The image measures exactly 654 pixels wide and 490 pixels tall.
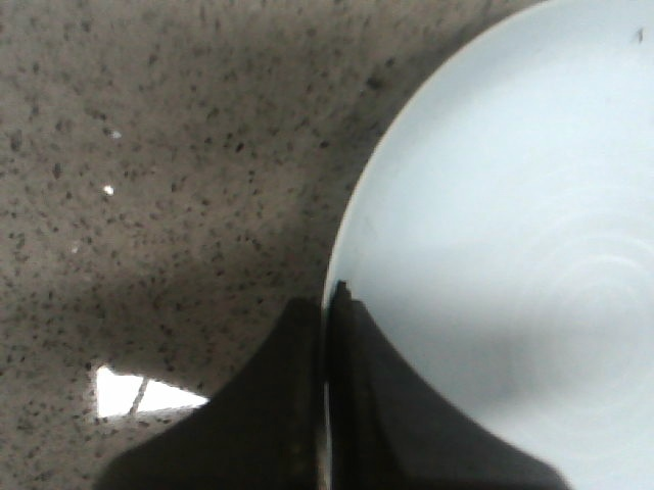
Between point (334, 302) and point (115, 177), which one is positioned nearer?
point (334, 302)

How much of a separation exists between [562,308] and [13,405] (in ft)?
0.548

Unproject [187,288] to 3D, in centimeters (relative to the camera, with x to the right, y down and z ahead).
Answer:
(-4.1, 1.9, 14.8)

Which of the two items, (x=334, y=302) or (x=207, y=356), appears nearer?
(x=334, y=302)

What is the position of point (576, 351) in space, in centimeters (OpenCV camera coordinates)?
(8.1, 4.2, 16.4)

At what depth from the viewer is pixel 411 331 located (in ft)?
0.503

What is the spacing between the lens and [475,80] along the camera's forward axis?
0.505 ft

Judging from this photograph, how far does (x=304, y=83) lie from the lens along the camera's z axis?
15.5cm

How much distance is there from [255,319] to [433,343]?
0.055 m

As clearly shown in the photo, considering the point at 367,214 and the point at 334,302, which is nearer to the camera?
the point at 334,302

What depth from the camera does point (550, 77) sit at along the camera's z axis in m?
0.158

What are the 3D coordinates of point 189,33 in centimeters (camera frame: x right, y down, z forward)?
(-4.2, -5.7, 15.3)

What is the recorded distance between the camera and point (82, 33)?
0.148m

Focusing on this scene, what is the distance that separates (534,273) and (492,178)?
34mm

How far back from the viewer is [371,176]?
0.148 meters

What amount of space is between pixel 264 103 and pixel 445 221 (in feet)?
0.217

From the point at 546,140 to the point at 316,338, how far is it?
0.105 metres

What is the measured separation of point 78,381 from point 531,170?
150 millimetres

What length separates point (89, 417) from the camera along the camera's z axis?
0.143m

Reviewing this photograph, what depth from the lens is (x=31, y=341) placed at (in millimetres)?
143

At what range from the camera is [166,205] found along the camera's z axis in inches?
5.95
